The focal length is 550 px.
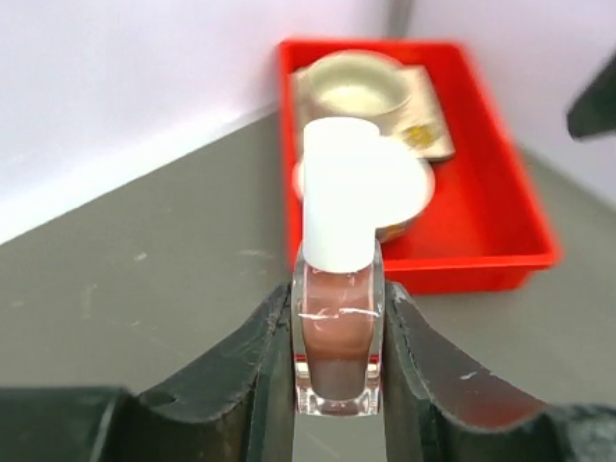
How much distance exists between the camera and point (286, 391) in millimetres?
111

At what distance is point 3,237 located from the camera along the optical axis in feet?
2.195

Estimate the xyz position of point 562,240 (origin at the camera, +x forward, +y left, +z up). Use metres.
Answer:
(0.694, -0.333, -0.013)

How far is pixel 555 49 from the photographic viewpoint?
0.749m

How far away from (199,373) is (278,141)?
2.386ft

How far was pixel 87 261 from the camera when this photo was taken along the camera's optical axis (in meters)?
0.651

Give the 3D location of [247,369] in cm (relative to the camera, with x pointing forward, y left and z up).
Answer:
(9.0, 1.0, -2.2)

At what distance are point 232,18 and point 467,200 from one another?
402 millimetres

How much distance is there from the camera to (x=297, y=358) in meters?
0.120

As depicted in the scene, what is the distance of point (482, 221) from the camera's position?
0.705 meters

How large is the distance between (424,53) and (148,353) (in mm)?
601

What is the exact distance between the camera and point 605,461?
3.0 cm

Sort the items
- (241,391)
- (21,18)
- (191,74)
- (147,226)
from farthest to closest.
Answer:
(191,74)
(147,226)
(21,18)
(241,391)

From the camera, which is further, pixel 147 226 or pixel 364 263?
pixel 147 226

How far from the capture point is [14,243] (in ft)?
2.180

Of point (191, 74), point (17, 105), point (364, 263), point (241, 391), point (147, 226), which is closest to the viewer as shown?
point (241, 391)

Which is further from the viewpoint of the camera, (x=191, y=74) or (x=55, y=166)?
(x=191, y=74)

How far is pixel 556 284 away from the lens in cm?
65.0

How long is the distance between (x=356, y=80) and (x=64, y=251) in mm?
459

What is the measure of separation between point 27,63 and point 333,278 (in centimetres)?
59.5

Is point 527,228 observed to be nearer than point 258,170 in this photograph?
Yes

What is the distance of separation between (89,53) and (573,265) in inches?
25.04

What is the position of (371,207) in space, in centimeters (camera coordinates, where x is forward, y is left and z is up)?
(11.5, -1.4, 0.5)
